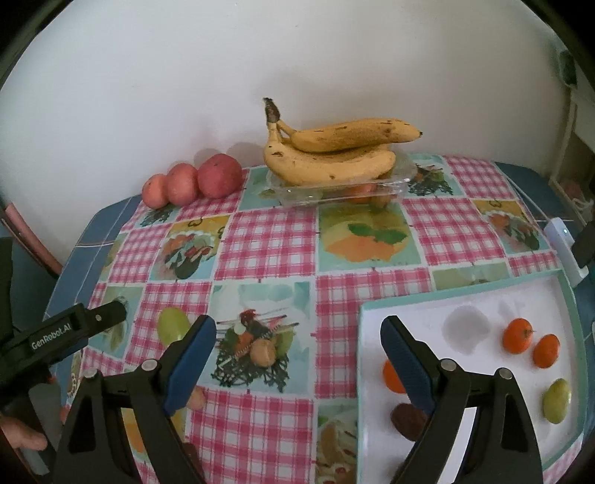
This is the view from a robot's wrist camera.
Is it the case that pixel 269,184 lies farther from the camera than pixel 238,398? True or false?
True.

Estimate the camera's range to pixel 180,264.
About 29.0 centimeters.

Give me the range from the camera to pixel 343,281.
The depth is 22.9 centimeters.

How far does pixel 385,246 lie from the point of view of this shot?
24.4 centimeters or so.

Work out which of pixel 440,165 and pixel 269,120 is closer to the camera.
Pixel 269,120 sits closer.

